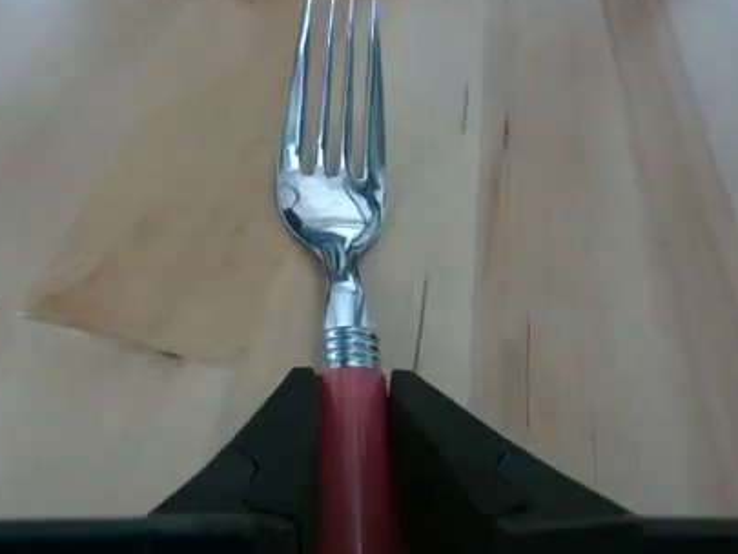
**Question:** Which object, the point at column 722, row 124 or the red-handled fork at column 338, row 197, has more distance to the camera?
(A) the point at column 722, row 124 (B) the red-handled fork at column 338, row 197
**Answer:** A

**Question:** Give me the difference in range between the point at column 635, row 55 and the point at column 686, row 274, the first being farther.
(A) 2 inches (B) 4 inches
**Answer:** A

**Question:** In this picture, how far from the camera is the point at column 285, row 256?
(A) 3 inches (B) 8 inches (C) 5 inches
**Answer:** C

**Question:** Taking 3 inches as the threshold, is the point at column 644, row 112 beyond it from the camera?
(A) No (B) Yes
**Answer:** B

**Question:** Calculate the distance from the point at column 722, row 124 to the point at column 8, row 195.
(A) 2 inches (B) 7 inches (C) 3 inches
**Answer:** B

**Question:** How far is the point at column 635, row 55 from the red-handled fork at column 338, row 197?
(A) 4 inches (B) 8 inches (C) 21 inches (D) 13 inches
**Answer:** A

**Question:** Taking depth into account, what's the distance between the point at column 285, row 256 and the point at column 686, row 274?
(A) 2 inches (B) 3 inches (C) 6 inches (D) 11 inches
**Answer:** B

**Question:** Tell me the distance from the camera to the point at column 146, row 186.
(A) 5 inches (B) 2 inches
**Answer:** A

